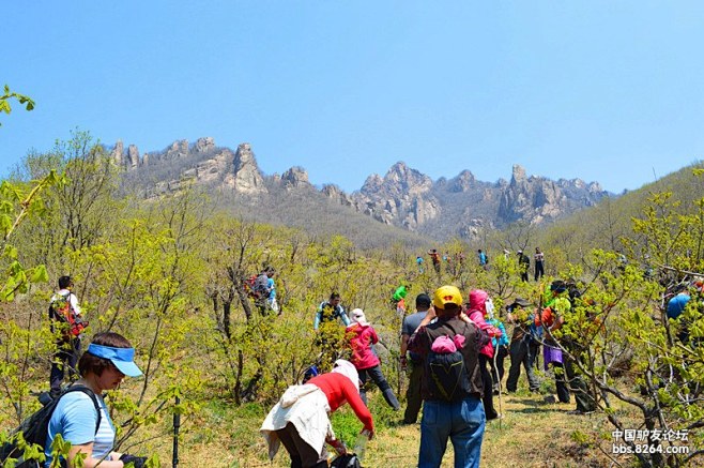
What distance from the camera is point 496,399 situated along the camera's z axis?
8.03 meters

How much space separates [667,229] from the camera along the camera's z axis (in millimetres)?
6250

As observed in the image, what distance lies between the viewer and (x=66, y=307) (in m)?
5.38

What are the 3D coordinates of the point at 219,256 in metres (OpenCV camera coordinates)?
(-2.80, 0.48, 10.07)

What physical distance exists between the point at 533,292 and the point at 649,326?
4.01ft

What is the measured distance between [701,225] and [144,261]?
6926 mm

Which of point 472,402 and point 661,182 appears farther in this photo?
point 661,182

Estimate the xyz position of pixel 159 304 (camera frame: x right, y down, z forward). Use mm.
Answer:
(-2265, 833, 5602)

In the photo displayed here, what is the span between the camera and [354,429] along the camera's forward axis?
630 centimetres

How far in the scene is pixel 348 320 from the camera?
7395mm

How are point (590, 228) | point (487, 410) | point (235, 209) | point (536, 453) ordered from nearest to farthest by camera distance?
point (536, 453)
point (487, 410)
point (590, 228)
point (235, 209)

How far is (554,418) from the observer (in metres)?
6.66

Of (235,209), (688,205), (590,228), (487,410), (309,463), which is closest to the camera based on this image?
(309,463)

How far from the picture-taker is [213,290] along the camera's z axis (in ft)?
29.8

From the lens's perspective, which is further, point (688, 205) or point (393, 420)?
point (688, 205)

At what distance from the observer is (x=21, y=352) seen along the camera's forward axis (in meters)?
5.14

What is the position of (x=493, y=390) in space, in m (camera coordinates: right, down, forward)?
(2.48, 2.73, 8.31)

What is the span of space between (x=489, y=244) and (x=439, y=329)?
42577 mm

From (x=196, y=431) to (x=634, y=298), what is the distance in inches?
222

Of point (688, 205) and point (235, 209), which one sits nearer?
point (688, 205)

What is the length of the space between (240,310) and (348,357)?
3618mm

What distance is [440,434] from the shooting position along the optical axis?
11.7ft

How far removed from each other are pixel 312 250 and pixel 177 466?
7.51 meters
